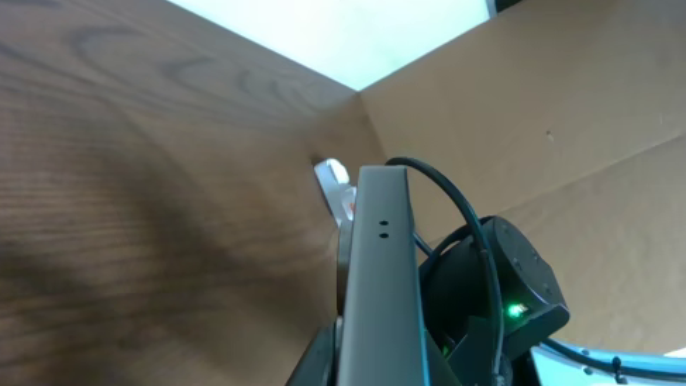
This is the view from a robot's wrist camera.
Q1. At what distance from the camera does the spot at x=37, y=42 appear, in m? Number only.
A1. 0.366

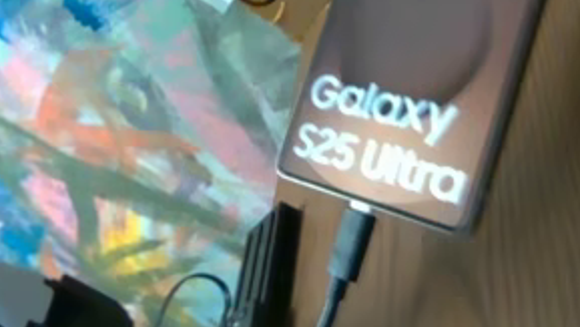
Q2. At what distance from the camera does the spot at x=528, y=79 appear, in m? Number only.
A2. 0.363

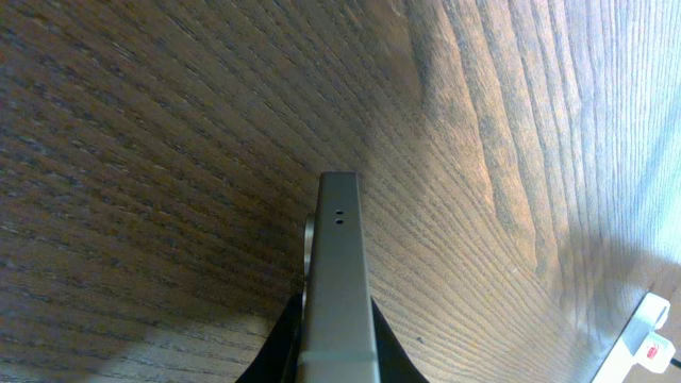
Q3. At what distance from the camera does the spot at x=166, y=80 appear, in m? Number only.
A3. 0.061

